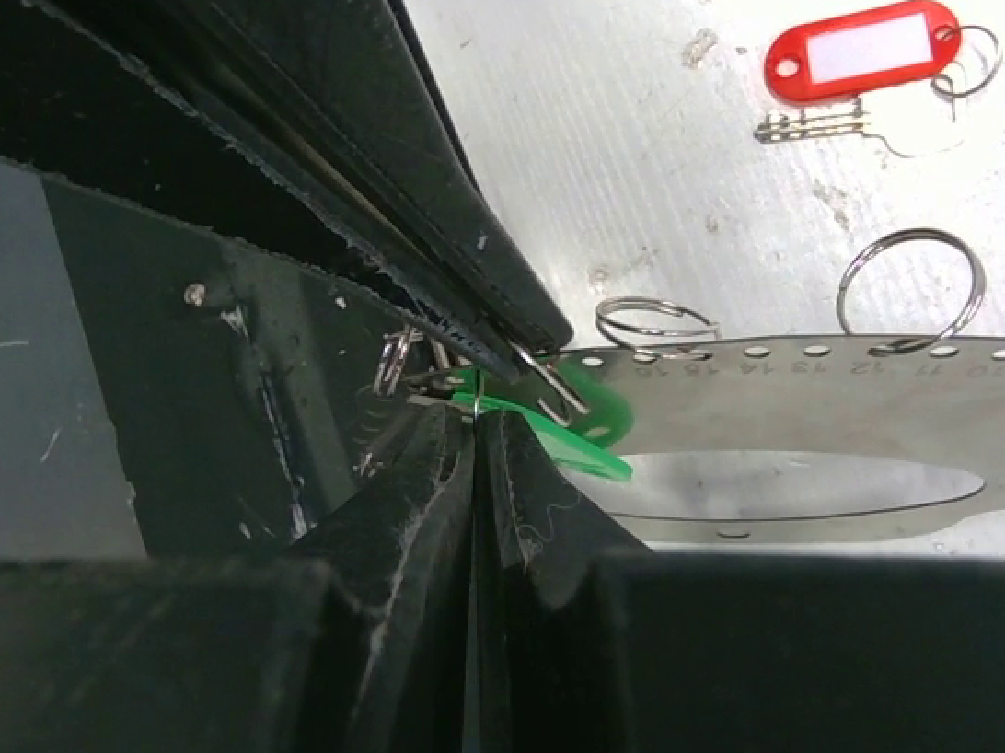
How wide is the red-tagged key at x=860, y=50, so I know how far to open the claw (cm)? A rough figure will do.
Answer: 2 centimetres
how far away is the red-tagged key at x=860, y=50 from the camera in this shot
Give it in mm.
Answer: 217 millimetres
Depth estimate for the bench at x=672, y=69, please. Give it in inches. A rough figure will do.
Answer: 9 inches
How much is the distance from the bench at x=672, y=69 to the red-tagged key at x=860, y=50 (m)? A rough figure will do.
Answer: 0.05 metres
